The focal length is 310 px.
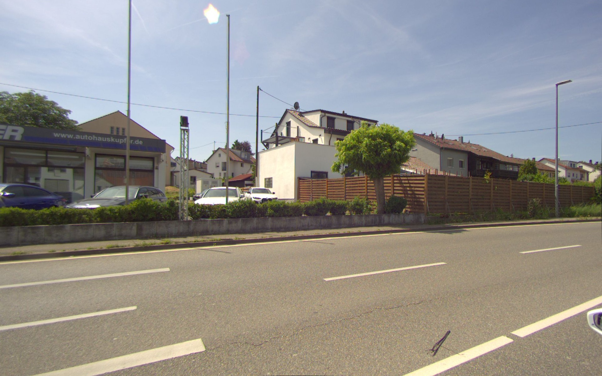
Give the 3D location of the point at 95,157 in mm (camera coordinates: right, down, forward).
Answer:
(-12630, -1903, 18717)

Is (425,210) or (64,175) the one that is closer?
(425,210)

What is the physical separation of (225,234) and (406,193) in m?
9.22

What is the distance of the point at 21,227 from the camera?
7.50 meters

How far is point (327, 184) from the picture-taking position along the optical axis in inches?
792

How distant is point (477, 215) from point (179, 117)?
567 inches

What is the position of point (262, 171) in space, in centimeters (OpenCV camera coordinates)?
(-377, -167, 2835)

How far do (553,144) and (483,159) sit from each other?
101 ft

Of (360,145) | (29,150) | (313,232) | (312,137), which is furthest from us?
(312,137)

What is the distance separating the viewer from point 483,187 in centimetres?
1629

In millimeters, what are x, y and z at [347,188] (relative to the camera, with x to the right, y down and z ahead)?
(2630, -92, 18402)

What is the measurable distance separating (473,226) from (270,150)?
17.8 m

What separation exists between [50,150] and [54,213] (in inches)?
511

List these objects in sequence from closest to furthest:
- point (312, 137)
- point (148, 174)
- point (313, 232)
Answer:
point (313, 232), point (148, 174), point (312, 137)

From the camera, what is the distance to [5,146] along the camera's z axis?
1671 centimetres

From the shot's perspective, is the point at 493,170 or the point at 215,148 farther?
the point at 215,148

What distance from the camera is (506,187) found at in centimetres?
1744

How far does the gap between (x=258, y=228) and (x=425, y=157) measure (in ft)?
129

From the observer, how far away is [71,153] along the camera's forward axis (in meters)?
18.2

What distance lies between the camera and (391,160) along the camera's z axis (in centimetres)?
1333

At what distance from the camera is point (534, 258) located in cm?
694

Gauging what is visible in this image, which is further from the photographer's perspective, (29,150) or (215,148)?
(215,148)

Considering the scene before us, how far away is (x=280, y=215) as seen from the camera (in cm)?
1077
